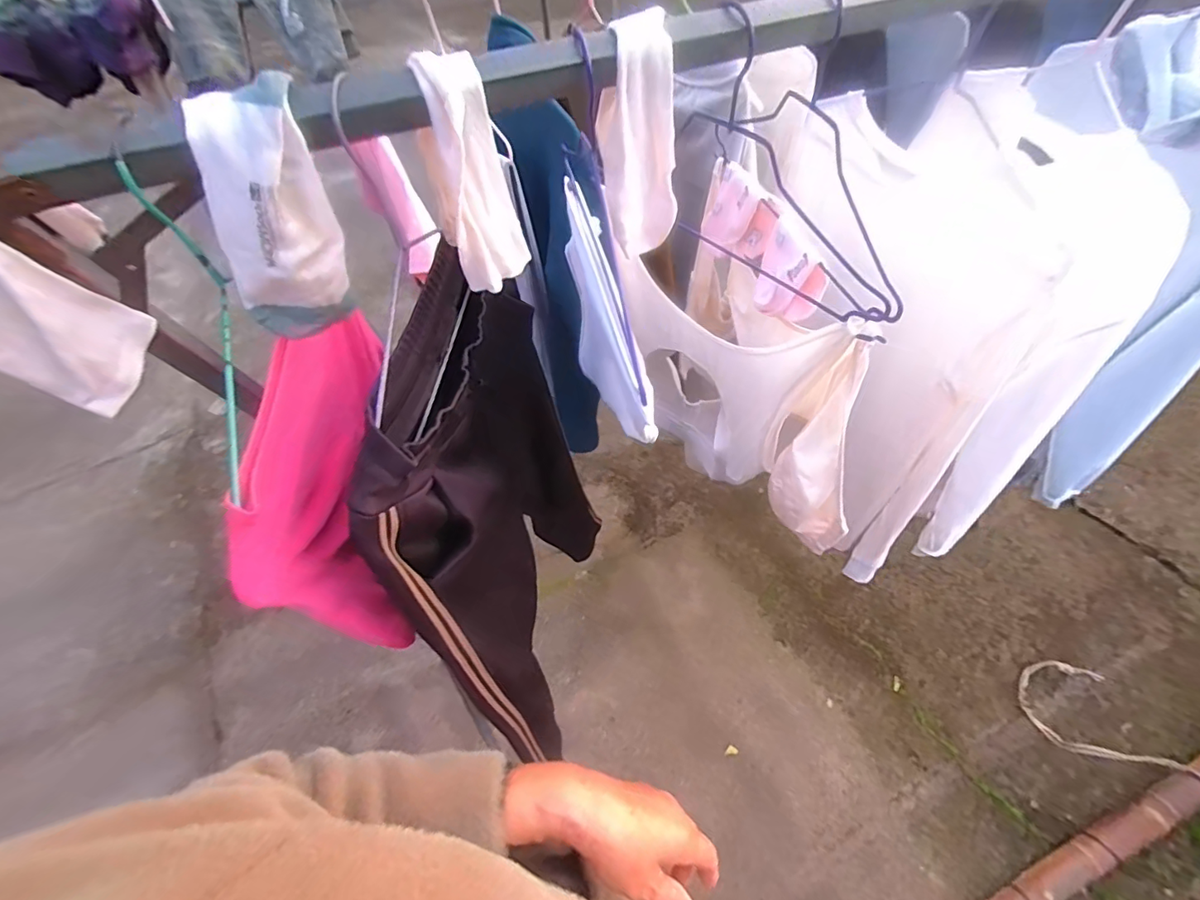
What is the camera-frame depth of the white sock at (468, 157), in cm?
38.4
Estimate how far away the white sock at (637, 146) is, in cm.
42.3
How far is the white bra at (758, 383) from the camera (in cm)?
66.7
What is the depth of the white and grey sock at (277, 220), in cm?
35.5
